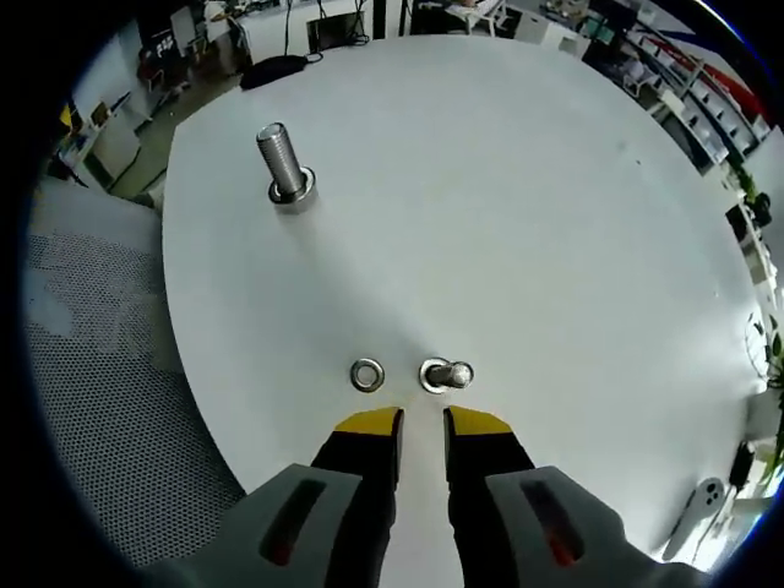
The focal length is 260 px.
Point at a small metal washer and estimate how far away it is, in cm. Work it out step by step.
Pixel: (365, 361)
Opposite edges: (350, 375), (384, 375)
Apparent size = 384 − 350 = 34 px
True size ≈ 1.9 cm
Distance from the camera = focal length × true size ÷ apparent size = 260 × 1.9 ÷ 34 = 14.5 cm
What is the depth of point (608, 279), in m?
0.173
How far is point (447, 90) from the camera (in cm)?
24.3
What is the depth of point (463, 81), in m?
0.257
